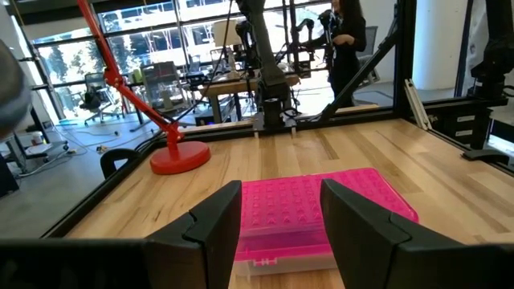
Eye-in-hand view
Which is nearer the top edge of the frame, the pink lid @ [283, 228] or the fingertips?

The fingertips

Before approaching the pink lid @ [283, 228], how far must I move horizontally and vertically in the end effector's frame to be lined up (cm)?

Right: 1.5 centimetres and down: 11.8 centimetres

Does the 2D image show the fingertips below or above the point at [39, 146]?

Below

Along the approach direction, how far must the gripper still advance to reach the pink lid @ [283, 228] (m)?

Roughly 0.131 metres

